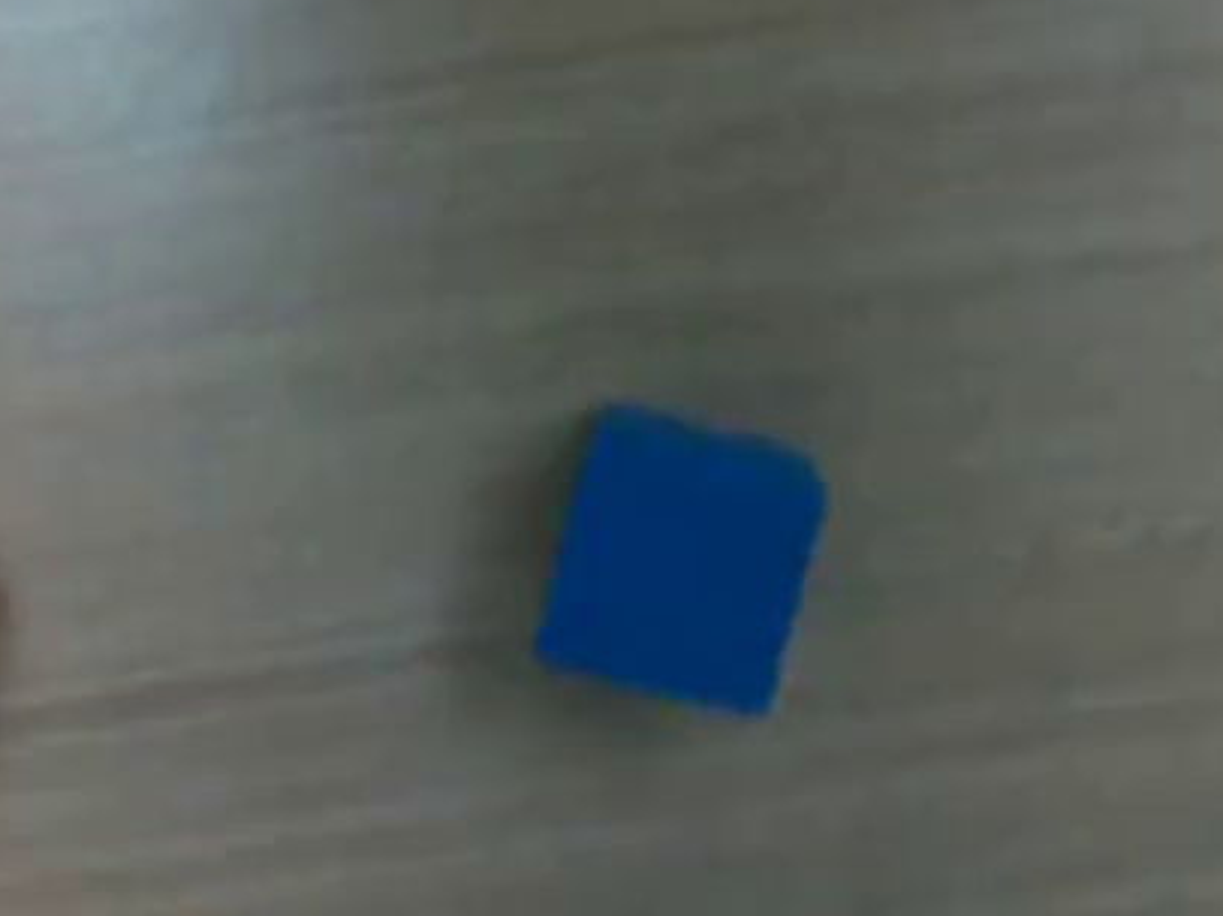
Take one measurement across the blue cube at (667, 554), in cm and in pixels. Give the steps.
True span: about 2.5 cm
Edges: (568, 528), (801, 590)
Span in the image = sqrt((801 - 568)^2 + (590 - 528)^2) = 241 px
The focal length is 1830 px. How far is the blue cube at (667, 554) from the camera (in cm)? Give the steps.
Distance from the camera = focal length * true span / span in the image = 1830 * 2.5 / 241 = 19.0 cm
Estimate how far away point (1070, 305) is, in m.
0.207
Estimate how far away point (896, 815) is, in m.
0.217
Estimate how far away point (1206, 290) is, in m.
0.206
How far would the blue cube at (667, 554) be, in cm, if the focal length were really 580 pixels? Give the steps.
Distance from the camera = focal length * true span / span in the image = 580 * 2.5 / 241 = 6.0 cm
